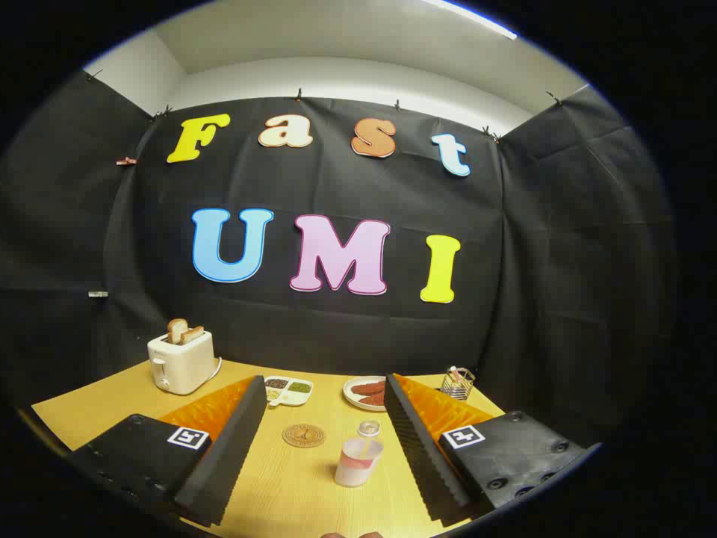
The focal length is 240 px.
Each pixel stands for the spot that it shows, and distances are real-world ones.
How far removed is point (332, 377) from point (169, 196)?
1.017m

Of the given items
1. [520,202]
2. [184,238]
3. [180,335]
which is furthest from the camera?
[520,202]

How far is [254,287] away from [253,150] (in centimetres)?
61.4

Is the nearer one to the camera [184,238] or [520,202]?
[184,238]

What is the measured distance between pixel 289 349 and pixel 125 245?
0.908 metres

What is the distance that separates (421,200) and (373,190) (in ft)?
0.607

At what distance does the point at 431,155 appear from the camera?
2.918ft

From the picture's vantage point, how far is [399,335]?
0.823 metres

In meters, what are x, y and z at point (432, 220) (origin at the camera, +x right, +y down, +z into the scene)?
(0.279, -0.206, 0.869)

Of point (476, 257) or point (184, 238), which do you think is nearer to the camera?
point (184, 238)

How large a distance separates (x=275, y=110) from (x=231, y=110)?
22.7 centimetres

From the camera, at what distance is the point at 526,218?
83.2 cm

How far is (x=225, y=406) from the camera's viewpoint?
0.289 feet

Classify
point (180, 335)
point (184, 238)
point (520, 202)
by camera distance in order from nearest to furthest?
point (180, 335)
point (184, 238)
point (520, 202)

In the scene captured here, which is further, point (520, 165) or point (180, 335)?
point (520, 165)

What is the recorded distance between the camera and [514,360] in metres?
0.752

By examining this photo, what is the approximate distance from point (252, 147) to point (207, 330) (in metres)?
0.833

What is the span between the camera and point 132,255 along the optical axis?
722 mm

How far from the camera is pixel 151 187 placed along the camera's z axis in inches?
28.65

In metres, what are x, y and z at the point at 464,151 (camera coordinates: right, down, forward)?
(0.496, -0.611, 0.917)

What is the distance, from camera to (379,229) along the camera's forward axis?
0.831 metres

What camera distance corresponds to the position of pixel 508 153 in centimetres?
90.3

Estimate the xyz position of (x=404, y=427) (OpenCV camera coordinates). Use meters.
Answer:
(0.025, 0.086, 0.093)
